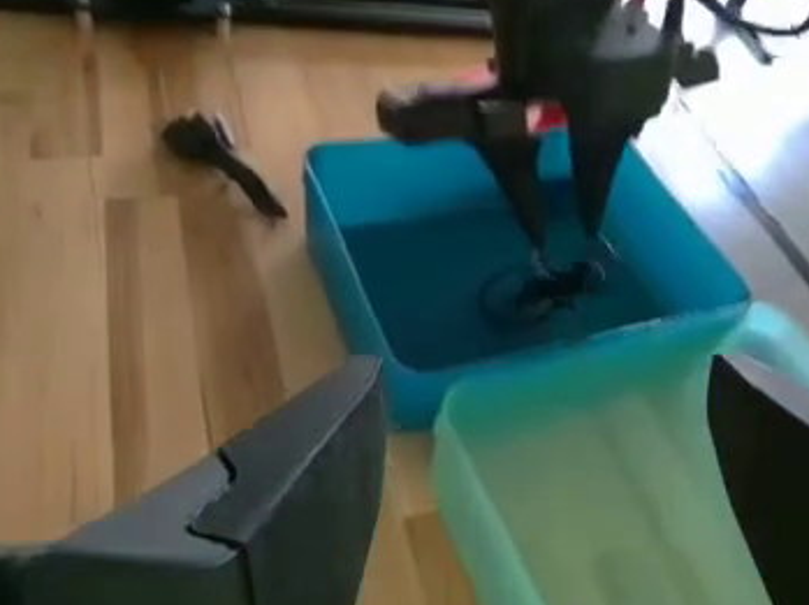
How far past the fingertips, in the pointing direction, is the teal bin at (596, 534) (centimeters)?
About 23.6 cm.

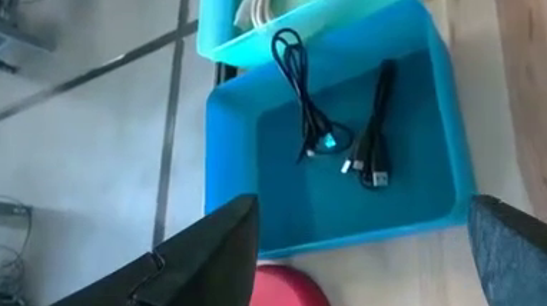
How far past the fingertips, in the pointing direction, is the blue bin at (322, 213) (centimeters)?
About 30.7 cm.

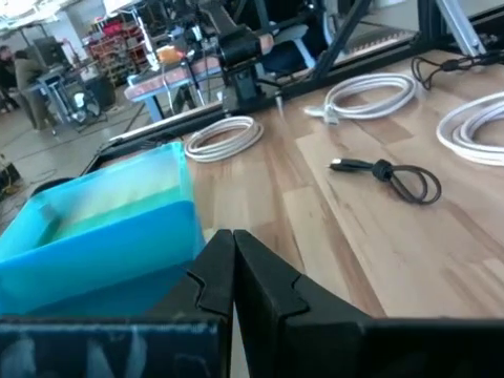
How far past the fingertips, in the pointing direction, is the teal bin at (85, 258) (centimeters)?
About 22.6 cm.

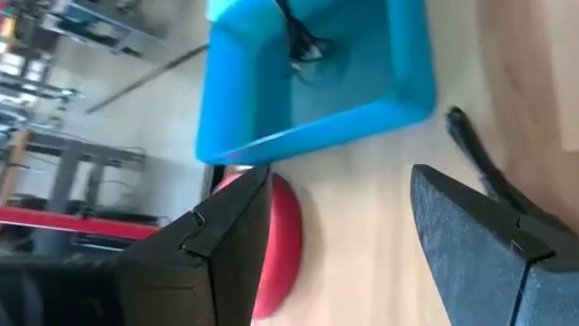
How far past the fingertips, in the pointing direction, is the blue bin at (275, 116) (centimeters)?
About 31.3 cm.

